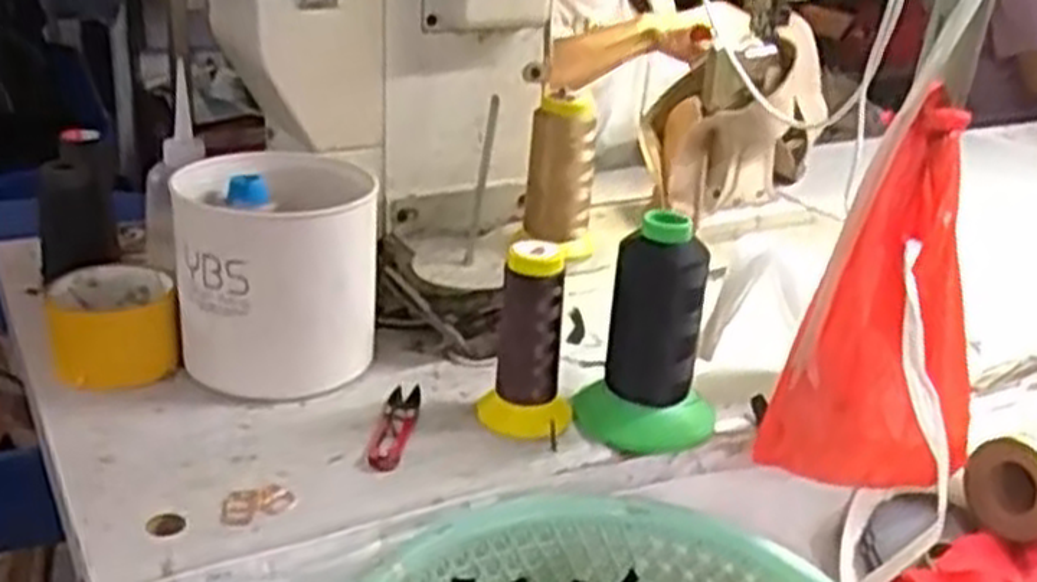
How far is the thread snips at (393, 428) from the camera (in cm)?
65.6
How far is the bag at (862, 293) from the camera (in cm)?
60.2
